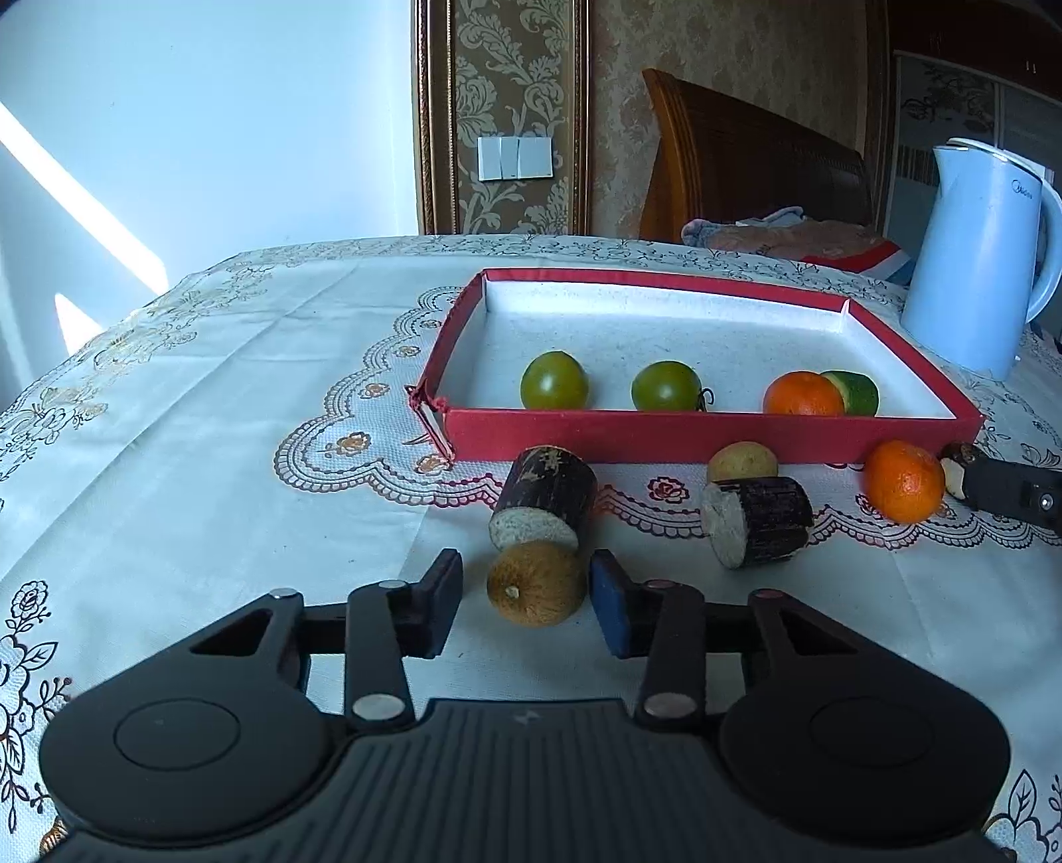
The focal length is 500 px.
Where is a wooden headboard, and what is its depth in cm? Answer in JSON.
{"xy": [731, 160], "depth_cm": 117.3}
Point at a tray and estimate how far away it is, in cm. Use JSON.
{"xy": [743, 334], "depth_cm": 34.8}
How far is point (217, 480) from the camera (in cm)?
21.2
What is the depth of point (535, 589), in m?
0.138
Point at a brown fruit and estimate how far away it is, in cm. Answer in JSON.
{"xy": [536, 582], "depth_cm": 13.8}
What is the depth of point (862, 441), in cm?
21.1
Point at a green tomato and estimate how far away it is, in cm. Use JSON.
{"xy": [555, 382], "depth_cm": 23.4}
